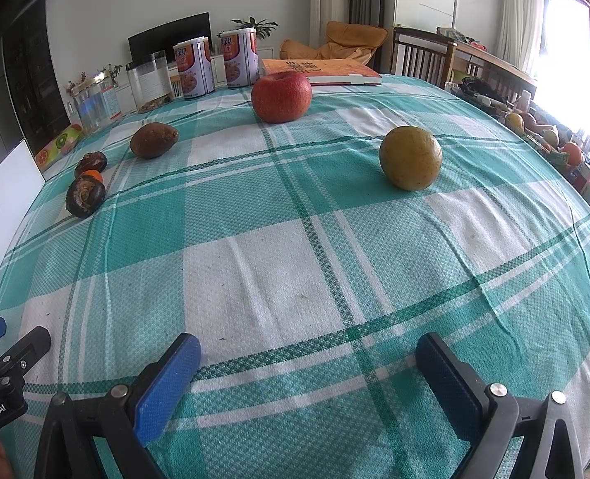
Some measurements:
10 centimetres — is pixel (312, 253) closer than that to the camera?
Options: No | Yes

No

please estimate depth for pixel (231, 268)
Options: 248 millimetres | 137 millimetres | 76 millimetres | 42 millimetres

137 millimetres

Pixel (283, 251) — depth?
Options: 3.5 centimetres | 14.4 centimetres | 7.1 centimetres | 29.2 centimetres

14.4 centimetres

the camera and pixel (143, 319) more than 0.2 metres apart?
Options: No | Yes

No

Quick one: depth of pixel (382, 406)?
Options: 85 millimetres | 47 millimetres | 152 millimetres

85 millimetres

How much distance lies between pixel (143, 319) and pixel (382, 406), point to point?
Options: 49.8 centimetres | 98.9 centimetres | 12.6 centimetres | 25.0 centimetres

12.6 centimetres

